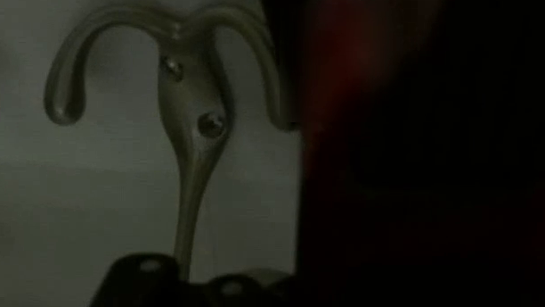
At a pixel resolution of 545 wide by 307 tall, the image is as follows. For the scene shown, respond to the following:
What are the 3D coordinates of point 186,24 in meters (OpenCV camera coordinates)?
(-0.022, -0.034, 0.170)

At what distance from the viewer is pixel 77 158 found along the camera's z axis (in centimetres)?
20.7

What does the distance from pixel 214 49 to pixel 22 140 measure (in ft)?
0.247

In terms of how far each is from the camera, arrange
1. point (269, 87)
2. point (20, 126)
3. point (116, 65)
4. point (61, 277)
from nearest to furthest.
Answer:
point (269, 87) → point (116, 65) → point (20, 126) → point (61, 277)

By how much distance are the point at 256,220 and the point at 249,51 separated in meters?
0.058

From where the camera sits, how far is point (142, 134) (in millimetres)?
196

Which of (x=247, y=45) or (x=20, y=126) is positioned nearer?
(x=247, y=45)

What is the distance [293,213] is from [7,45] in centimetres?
9.8

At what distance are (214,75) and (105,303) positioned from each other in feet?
0.266

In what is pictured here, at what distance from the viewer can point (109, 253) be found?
0.230 meters

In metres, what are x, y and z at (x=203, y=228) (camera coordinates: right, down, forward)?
(-0.023, 0.024, 0.212)

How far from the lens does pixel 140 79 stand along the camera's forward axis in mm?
185

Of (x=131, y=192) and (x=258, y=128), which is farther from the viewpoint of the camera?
(x=131, y=192)

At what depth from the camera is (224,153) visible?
0.639ft

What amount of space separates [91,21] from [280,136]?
0.197ft

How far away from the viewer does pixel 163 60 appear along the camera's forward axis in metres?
0.178

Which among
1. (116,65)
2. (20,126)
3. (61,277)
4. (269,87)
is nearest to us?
(269,87)

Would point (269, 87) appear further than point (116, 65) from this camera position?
No

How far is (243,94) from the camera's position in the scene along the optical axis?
18.2cm

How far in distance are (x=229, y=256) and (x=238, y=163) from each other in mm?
38

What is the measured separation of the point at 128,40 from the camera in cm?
17.8

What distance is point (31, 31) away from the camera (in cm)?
18.4

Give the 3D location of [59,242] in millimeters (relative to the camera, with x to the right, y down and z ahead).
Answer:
(-76, 32, 232)
